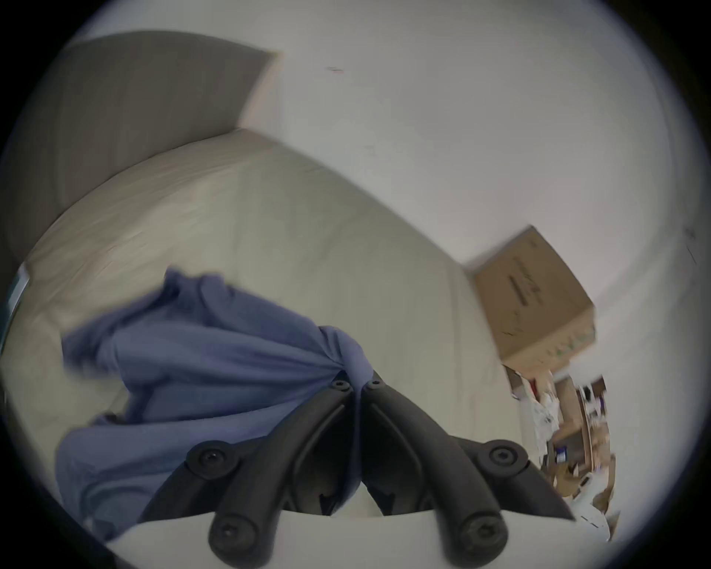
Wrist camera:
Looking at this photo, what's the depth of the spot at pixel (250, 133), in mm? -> It's roughly 670 mm from the lens.
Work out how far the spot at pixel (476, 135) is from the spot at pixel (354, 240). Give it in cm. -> Around 72.1 cm, point to point.
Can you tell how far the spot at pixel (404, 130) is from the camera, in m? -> Roughly 0.693 m from the viewpoint.
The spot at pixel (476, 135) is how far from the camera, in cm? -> I'd say 64.3 cm.
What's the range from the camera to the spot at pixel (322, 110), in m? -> Somewhere near 0.658 m.
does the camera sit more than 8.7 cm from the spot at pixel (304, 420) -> no
